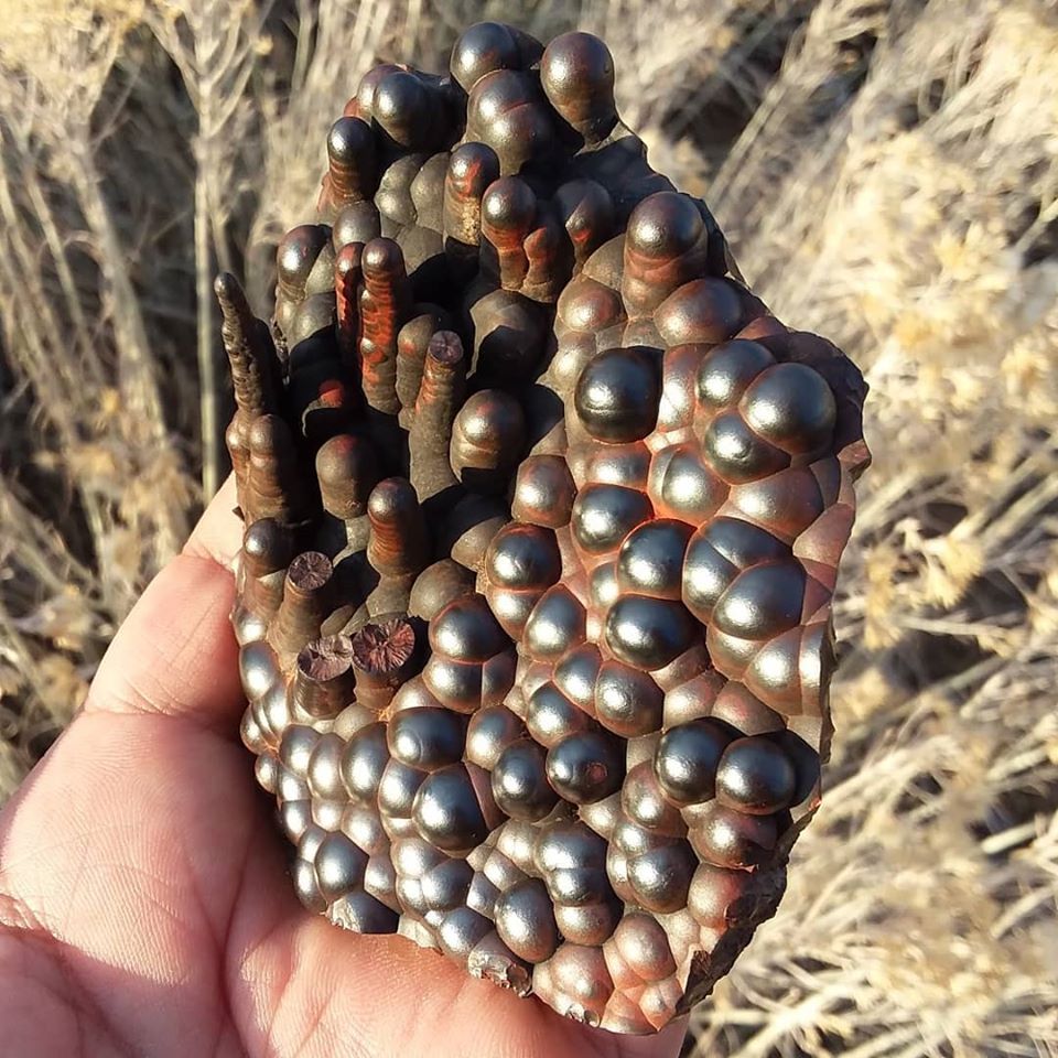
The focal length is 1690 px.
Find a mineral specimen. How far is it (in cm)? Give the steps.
Location: (532, 540)
Endpoints: (471, 31), (602, 1026)
Size in the image = √((602 - 471)² + (1026 - 31)²) = 1004 px
True size ≈ 13.5 cm
Depth = focal length × true size / size in the image = 1690 × 13.5 / 1004 = 22.7 cm
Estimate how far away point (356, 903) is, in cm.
23.8
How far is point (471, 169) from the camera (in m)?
0.230
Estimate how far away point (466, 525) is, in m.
0.235
